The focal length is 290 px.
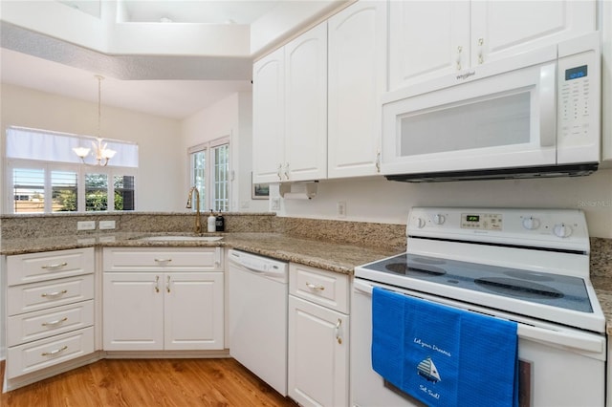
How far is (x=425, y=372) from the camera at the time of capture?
1.03 meters

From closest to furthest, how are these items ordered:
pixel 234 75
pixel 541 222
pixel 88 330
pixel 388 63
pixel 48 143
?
pixel 541 222
pixel 388 63
pixel 88 330
pixel 234 75
pixel 48 143

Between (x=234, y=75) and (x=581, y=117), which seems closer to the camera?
(x=581, y=117)

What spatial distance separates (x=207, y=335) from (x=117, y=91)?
13.4ft

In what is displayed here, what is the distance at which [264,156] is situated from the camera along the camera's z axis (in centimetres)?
221

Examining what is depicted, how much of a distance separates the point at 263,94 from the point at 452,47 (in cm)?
135

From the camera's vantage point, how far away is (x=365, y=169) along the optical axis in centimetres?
159

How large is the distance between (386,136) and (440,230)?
1.89 ft

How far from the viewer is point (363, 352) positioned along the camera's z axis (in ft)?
4.13

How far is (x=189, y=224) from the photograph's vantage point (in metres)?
2.67

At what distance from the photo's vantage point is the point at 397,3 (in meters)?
1.47

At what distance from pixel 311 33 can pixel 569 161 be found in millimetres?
1564

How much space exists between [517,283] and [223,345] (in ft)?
6.12

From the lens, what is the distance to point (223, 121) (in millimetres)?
4742

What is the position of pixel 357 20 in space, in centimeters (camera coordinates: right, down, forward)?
(29, -103, 162)

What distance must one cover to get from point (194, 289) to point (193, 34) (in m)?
1.93

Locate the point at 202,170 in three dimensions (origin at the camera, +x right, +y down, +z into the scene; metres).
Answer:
(-1.97, -0.63, 5.49)

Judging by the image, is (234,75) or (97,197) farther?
(97,197)

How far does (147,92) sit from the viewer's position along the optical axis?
14.3 feet

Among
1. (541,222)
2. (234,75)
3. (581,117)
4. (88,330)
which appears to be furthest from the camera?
(234,75)

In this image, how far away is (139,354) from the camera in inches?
85.4

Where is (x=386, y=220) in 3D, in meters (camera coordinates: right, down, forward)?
(0.52, 0.11, 1.85)

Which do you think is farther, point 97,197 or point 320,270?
point 97,197
